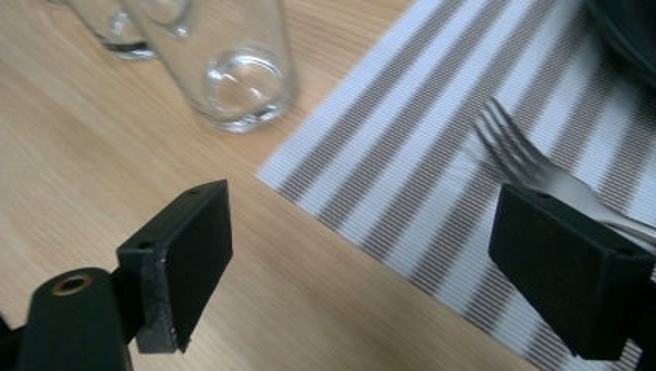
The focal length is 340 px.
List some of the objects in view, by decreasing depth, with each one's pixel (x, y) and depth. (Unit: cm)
1. clear drinking glass: [104, 19], 18.1 cm
2. striped placemat: [393, 161], 15.5 cm
3. silver fork: [520, 163], 14.6 cm

